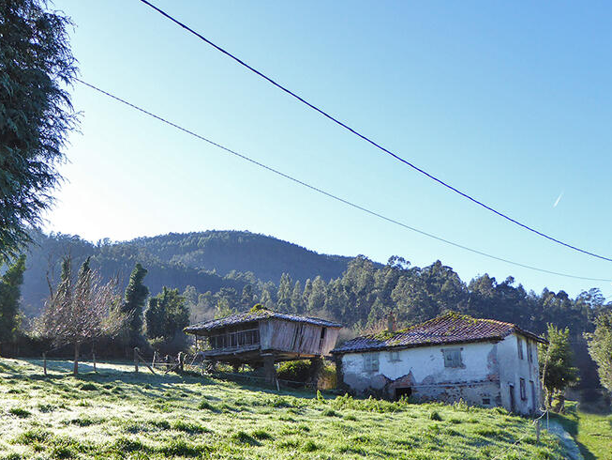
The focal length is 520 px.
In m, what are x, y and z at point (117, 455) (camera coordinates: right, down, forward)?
(-3.48, 4.17, 9.33)

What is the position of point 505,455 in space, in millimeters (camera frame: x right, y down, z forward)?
(5327, 6040, 14027)

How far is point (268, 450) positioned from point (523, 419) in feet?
64.2

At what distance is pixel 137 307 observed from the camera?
55.3 m

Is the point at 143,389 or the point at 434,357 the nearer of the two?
the point at 143,389

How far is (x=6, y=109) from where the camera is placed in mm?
9493

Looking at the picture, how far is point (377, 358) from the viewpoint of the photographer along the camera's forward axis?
36171mm

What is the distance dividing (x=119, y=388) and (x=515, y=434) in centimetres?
1592

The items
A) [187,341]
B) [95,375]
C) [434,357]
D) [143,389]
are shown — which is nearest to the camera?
[143,389]

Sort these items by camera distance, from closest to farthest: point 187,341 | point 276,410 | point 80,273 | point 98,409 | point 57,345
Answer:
point 98,409 → point 276,410 → point 57,345 → point 80,273 → point 187,341

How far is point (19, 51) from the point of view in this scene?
10362 mm

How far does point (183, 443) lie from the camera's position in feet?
33.8

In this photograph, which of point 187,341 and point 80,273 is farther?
point 187,341

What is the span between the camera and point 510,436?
18.2m

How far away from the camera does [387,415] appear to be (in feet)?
68.9

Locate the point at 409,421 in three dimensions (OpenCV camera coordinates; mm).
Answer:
(3738, 6990, 18946)

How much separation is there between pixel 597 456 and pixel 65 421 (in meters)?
18.3

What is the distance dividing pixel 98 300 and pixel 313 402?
2528 centimetres

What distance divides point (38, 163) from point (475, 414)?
72.1 ft

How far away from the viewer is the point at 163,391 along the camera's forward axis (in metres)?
22.6

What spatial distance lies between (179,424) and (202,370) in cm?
2509

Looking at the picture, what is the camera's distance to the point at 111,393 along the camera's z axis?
65.7 ft

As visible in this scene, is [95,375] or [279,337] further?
[279,337]
